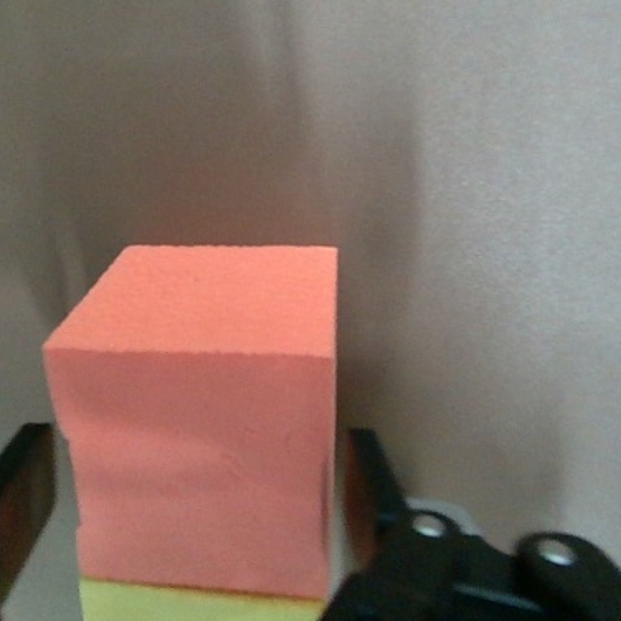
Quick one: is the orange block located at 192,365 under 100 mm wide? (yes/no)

yes

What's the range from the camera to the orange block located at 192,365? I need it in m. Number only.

0.121

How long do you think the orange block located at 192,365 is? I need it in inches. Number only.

3.2

